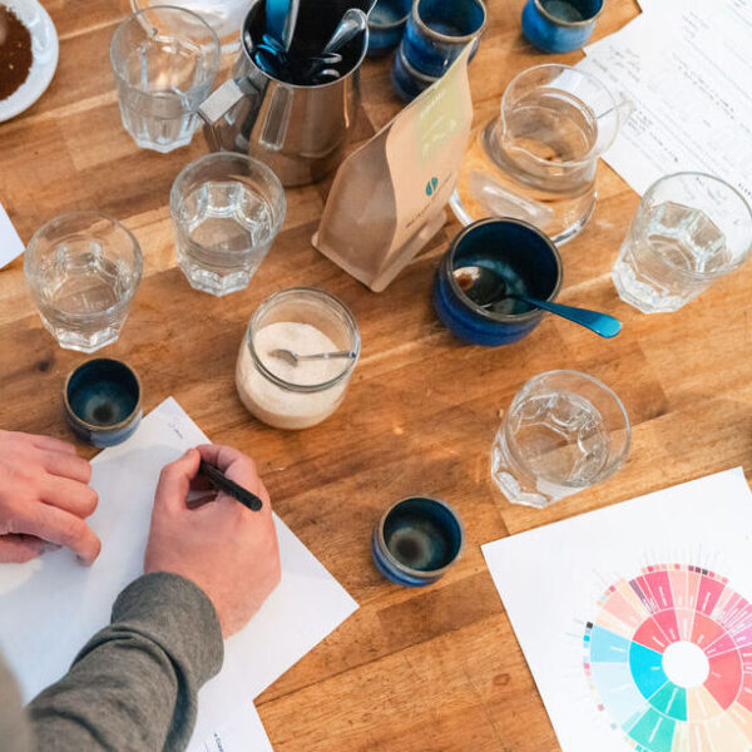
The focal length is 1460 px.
1. Is the glass of water at (163, 74) more than 4 cm in width?
yes
2. Give your best guess for how wide the glass jar at (300, 377) is.
about 8.0 cm
3. I'd like to know the width of the kraft paper coffee bag at (397, 183).
about 7.6 cm
